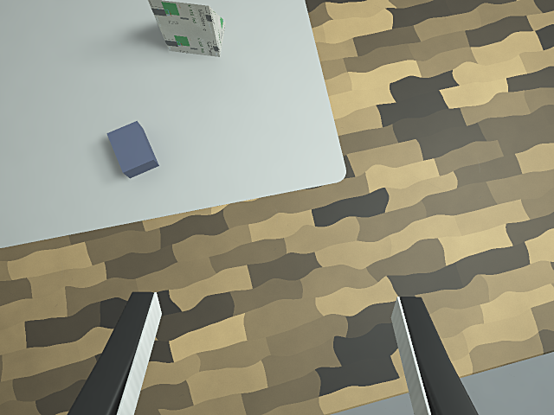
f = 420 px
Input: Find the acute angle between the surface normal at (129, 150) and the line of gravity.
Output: about 0°
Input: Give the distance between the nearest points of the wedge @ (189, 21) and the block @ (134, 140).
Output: about 9 cm
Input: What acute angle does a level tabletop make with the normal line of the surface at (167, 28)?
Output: about 0°
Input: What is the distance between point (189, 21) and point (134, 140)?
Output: about 12 cm
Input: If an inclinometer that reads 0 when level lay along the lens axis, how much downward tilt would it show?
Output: about 79°
